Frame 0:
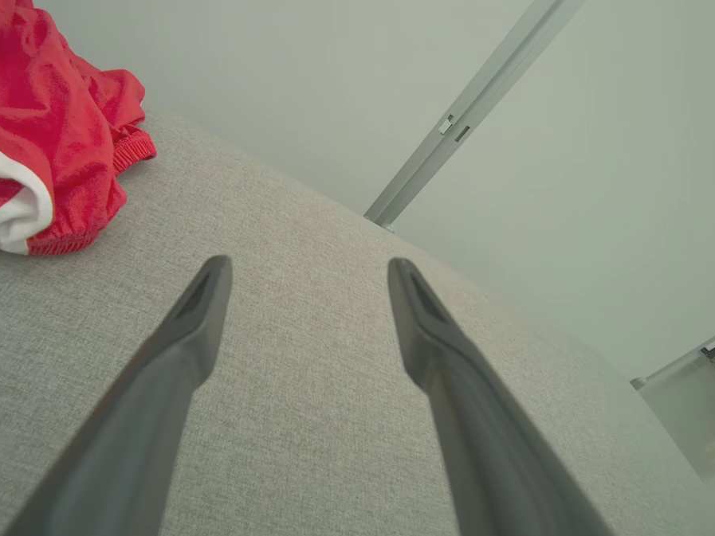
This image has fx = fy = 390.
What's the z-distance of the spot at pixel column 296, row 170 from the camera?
~778 millimetres
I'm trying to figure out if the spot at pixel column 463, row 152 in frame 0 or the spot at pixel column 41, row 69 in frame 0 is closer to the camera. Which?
The spot at pixel column 41, row 69 in frame 0
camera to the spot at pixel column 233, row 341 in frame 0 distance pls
~236 millimetres
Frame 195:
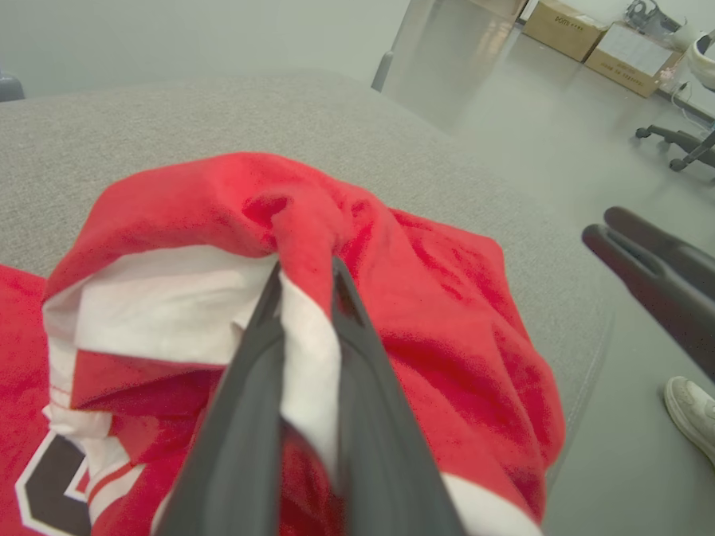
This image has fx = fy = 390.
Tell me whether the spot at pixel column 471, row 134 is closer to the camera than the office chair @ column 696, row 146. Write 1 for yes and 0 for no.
1
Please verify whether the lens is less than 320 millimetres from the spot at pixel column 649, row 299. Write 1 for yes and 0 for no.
1
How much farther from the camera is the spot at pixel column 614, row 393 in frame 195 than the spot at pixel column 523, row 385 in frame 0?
445 millimetres
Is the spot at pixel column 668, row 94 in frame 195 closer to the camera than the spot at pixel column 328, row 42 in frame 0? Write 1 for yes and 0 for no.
0
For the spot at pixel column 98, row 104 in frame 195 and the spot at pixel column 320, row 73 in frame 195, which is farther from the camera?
The spot at pixel column 320, row 73 in frame 195
